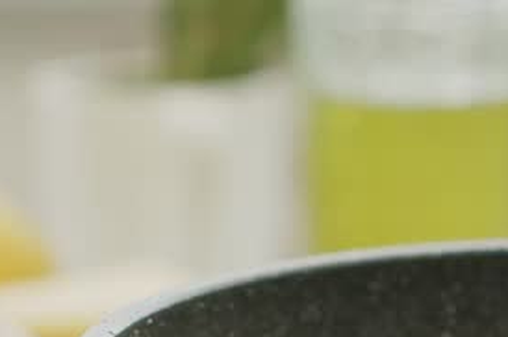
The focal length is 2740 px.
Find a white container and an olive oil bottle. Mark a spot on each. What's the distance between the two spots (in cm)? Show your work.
White container: pixel (162, 165), depth ≈ 116.3 cm
Olive oil bottle: pixel (416, 171), depth ≈ 113.1 cm
Difference in the image plane ≈ 10.9 cm
Depth difference = 116.3 - 113.1 = 3.2 cm
Total distance = √(difference in the image plane² + depth difference²) = √(10.9² + 3.2²) = 11.4 cm
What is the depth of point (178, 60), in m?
1.194
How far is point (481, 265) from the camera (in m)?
0.802
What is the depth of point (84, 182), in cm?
117.1
